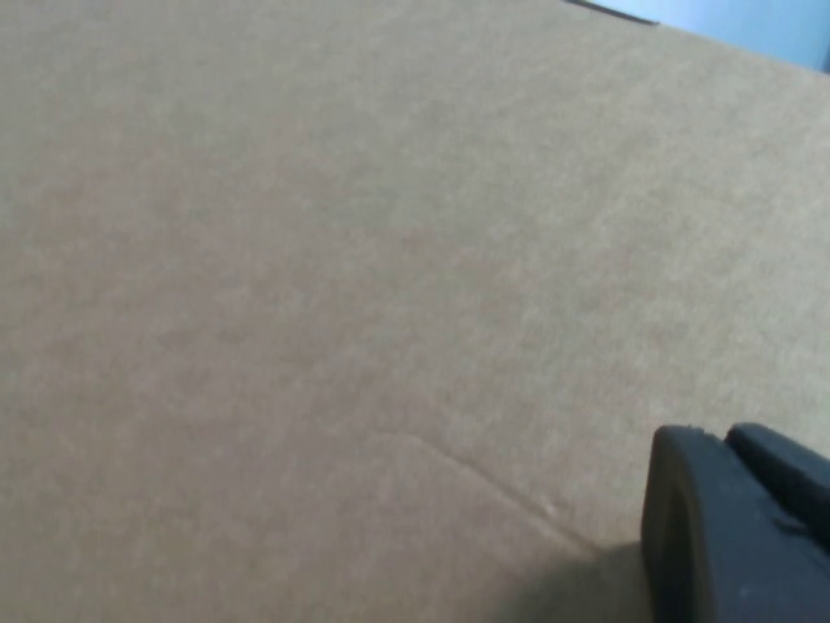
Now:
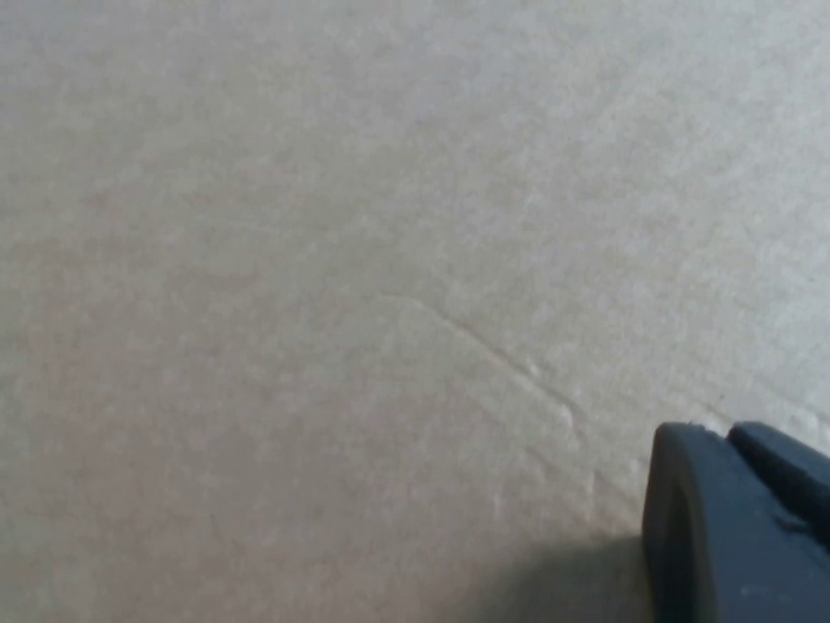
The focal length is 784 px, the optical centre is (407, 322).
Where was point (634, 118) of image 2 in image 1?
[628, 221]
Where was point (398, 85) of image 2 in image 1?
[380, 202]
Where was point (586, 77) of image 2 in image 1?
[573, 182]
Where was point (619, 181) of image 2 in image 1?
[619, 288]
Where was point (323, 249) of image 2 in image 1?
[309, 386]
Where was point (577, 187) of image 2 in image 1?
[576, 298]
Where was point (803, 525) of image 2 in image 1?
on the gripper
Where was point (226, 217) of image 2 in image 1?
[203, 357]
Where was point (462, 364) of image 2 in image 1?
[469, 508]
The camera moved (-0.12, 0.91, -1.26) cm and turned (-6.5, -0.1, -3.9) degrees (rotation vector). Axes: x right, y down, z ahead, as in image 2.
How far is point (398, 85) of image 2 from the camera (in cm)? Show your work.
In image 1: (380, 202)
Lens distortion: small
Corrected for the turn = (380, 202) rotated by (6.5, 0.1, 3.9) degrees = (392, 107)
Disparity in y = 107 − 85 = 22 px
Pixels from centre = 107 − 322 = -215 px
Depth = (focal length × move down − pixels from centre × move ahead) / disparity = (784 × 0.91 − (-215) × (-1.26)) / 22 = (713.44 − 270.9) / 22 = 442.54 / 22 = 20.1 cm
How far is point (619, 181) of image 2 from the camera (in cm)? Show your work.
In image 1: (619, 288)
Lens distortion: small
Corrected for the turn = (619, 288) rotated by (6.5, 0.1, 3.9) degrees = (628, 213)
Disparity in y = 213 − 181 = 32 px
Pixels from centre = 213 − 322 = -109 px
Depth = (focal length × move down − pixels from centre × move ahead) / disparity = (784 × 0.91 − (-109) × (-1.26)) / 32 = (713.44 − 137.34) / 32 = 576.1 / 32 = 18.0 cm
